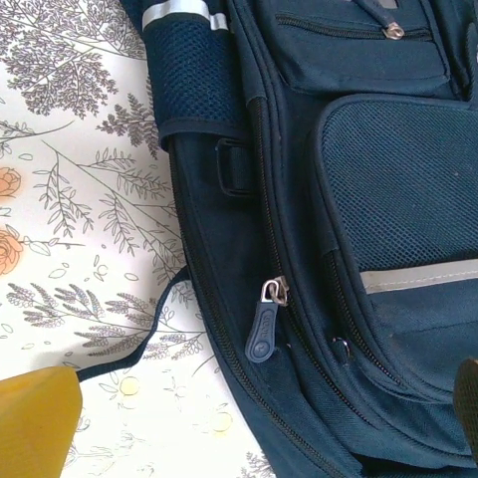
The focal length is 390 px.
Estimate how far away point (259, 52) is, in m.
0.211
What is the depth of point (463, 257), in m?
0.193
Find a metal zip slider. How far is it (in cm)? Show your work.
Location: (260, 346)
Edge pixels: (254, 363), (280, 277)
Span in the image = √((280 - 254)² + (363 - 277)²) = 90 px
Physical span ≈ 4.2 cm
Depth = focal length × physical span / span in the image = 390 × 4.2 / 90 = 18.2 cm
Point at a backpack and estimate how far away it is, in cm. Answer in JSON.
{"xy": [372, 151], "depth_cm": 19.7}
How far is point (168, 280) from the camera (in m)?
0.236
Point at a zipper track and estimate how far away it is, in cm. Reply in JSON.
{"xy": [419, 34], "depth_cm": 25.0}
